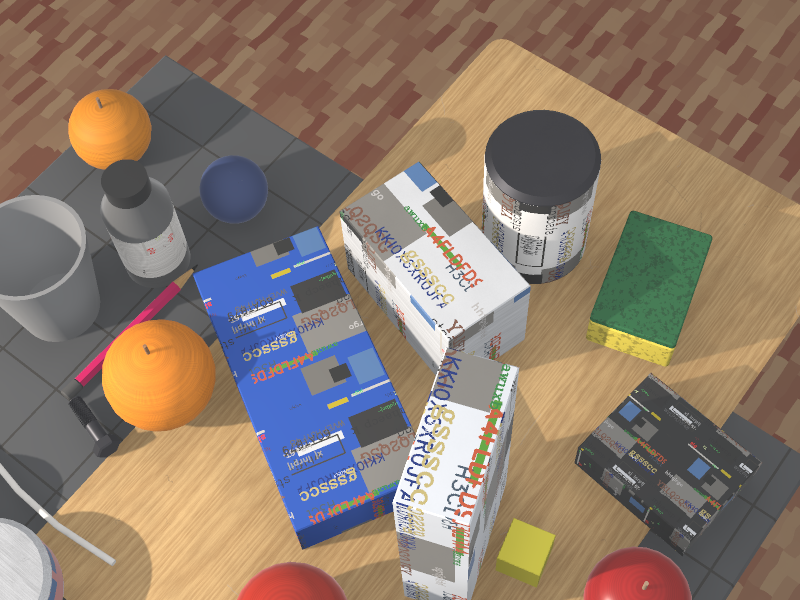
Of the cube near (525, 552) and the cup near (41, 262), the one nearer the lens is the cube.
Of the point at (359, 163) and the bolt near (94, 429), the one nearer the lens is the bolt near (94, 429).
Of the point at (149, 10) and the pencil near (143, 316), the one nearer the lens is the pencil near (143, 316).
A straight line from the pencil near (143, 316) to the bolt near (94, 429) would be 0.089 metres long.
